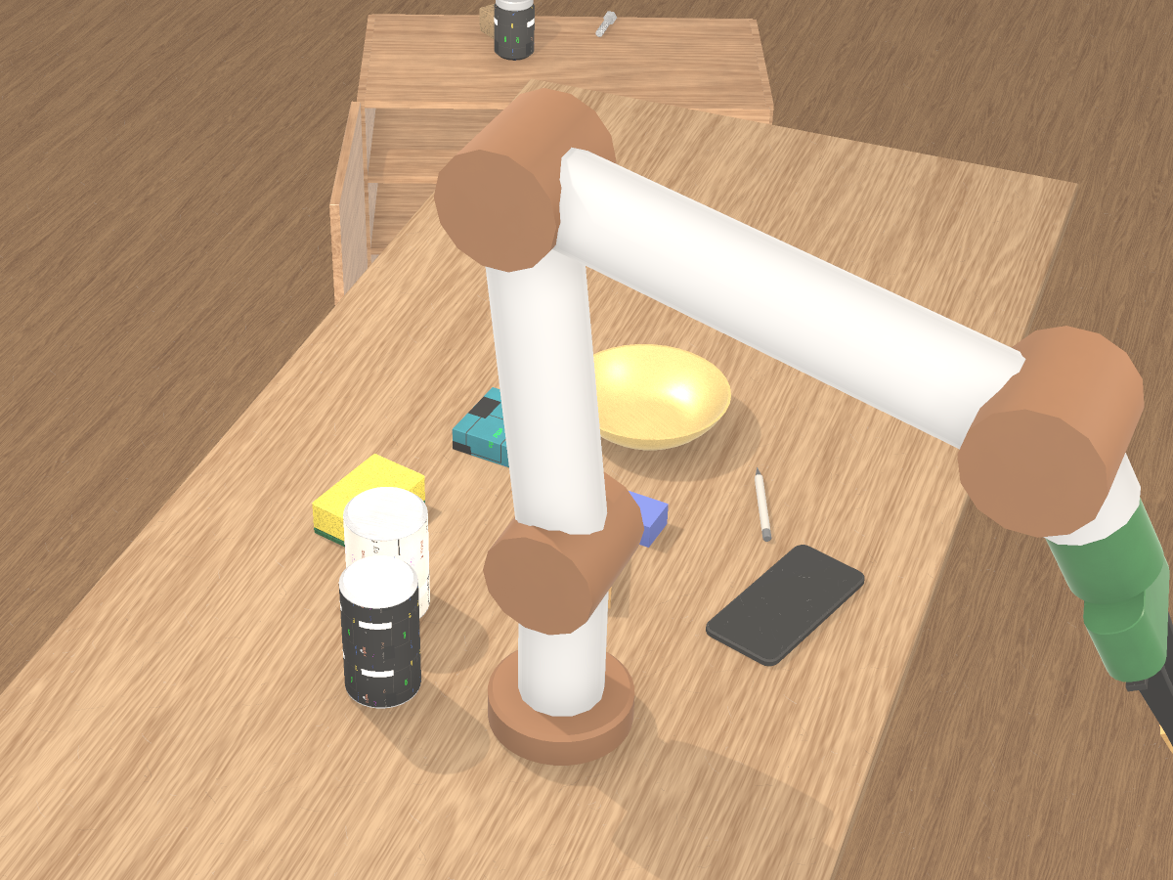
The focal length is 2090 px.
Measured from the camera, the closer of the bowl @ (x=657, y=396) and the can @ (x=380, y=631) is the can.
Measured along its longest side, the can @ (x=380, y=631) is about 0.13 m.
